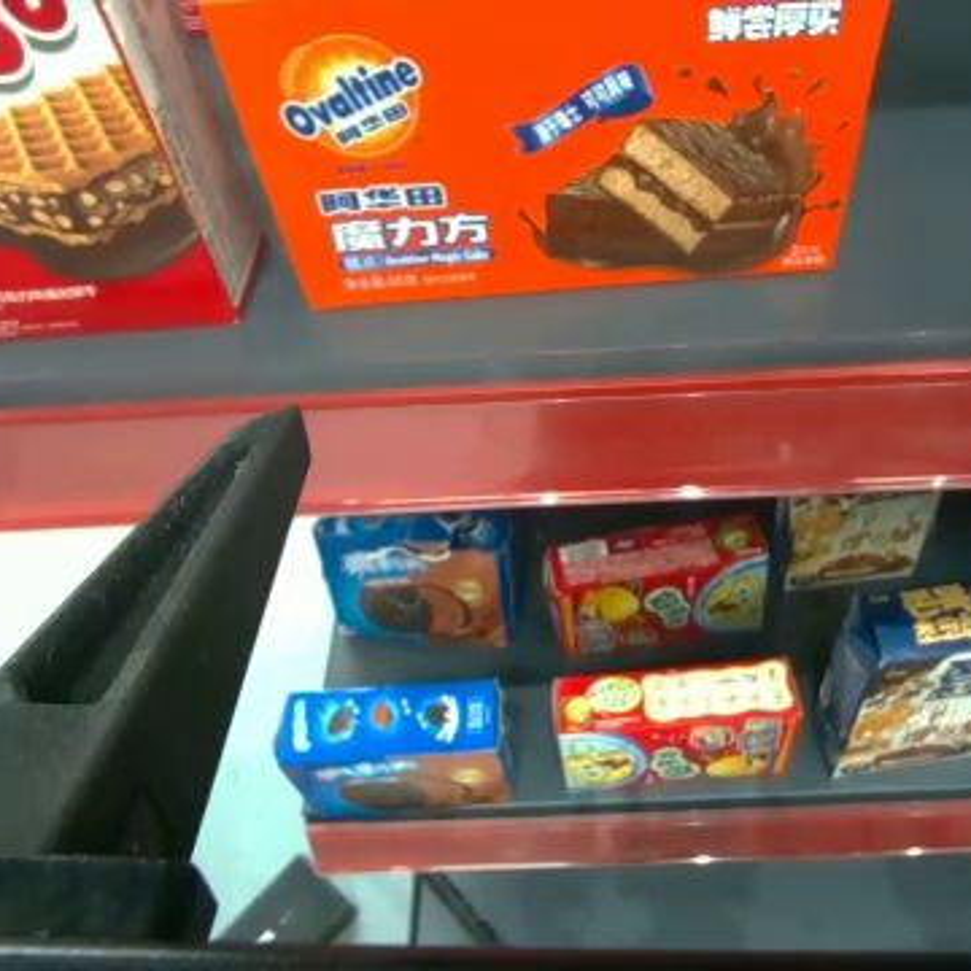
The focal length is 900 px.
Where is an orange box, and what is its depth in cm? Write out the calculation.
Pixel: (511, 146)
Opposite edges: (252, 153), (856, 153)
Apparent size = 856 - 252 = 604 px
Real size ≈ 16.4 cm
Distance = focal length * real size / apparent size = 900 * 16.4 / 604 = 24.4 cm
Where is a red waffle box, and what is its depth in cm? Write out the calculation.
Pixel: (662, 583)
Opposite edges: (550, 600), (764, 569)
Apparent size = sqrt((764 - 550)^2 + (600 - 569)^2) = 216 px
Real size ≈ 13.9 cm
Distance = focal length * real size / apparent size = 900 * 13.9 / 216 = 57.9 cm
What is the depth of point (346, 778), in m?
0.532
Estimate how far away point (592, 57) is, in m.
0.221
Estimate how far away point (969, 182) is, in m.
0.312
